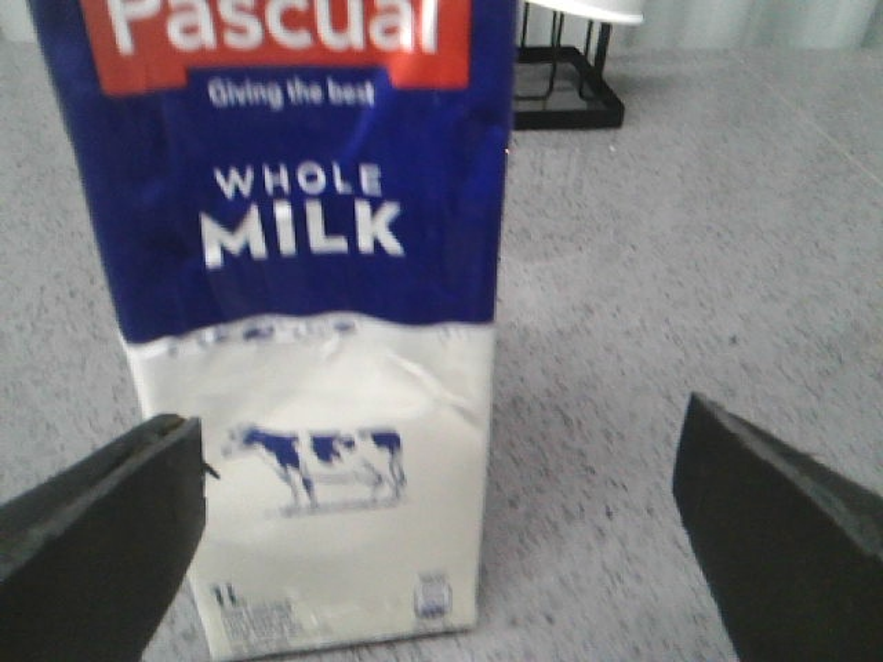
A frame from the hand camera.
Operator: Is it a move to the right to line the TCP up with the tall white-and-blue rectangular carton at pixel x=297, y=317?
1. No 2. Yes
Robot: 1.
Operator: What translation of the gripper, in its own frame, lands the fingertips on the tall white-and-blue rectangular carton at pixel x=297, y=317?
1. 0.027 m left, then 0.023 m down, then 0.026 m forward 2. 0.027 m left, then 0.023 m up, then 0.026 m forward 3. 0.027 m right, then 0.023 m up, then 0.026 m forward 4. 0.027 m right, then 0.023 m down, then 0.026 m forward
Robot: 2.
